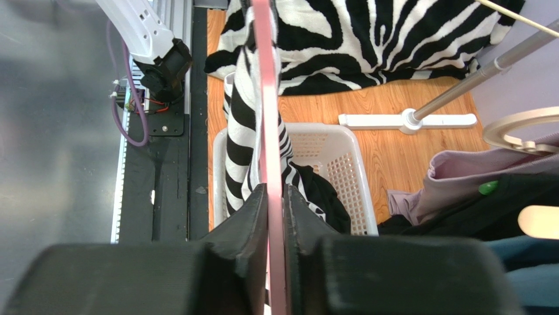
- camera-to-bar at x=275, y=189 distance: 122 millimetres
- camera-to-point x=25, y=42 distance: 583 millimetres
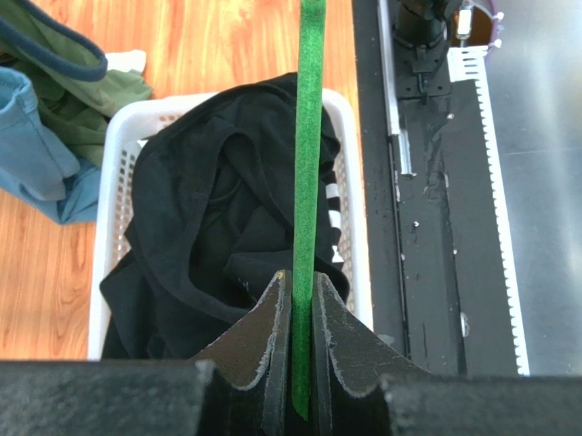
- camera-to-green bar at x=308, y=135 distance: 115 millimetres
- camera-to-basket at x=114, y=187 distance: 469 millimetres
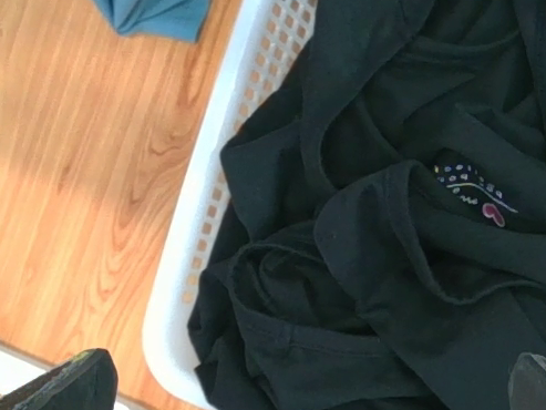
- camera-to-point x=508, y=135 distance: 314 millimetres
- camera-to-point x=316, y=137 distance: 342 millimetres
